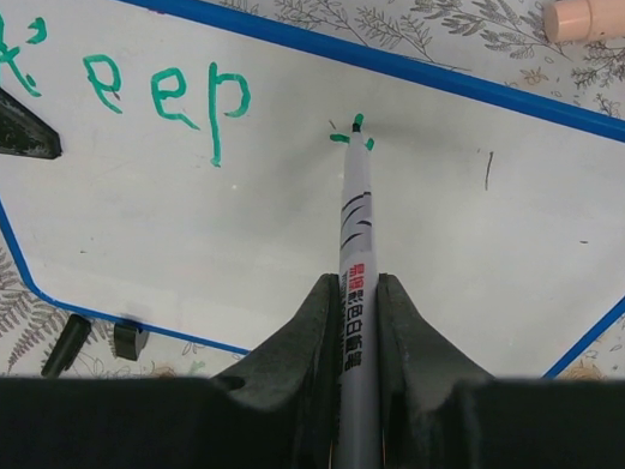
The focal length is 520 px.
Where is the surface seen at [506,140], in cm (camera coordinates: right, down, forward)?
(6.7, -3.2, 17.2)

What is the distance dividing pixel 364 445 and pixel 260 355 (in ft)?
0.080

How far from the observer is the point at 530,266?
0.219 m

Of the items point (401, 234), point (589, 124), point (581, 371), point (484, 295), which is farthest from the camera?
point (581, 371)

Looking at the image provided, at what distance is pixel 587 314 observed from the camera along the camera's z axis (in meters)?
0.235

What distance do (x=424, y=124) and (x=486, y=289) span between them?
0.324 feet

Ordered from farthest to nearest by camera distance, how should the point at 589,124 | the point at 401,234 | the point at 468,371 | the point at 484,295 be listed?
the point at 484,295, the point at 401,234, the point at 589,124, the point at 468,371

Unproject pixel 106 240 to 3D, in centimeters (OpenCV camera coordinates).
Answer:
(-10.0, 0.3, 26.4)

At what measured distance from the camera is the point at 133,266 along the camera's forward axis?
0.907ft

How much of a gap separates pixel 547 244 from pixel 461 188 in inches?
1.86

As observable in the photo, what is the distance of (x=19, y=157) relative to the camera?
0.756 feet

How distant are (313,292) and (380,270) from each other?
118mm

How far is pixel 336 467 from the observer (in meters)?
0.091

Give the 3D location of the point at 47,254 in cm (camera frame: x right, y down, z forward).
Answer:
(-13.7, 1.0, 28.3)

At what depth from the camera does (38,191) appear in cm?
24.5

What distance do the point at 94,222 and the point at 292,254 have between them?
9.5cm

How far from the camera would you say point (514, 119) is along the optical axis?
165 millimetres

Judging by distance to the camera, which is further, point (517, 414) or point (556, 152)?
point (556, 152)

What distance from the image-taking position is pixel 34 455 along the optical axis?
1.27 inches

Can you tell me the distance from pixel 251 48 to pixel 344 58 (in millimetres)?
30

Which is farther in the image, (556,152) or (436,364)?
(556,152)

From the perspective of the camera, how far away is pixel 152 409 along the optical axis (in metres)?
0.033

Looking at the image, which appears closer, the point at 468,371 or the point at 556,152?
the point at 468,371
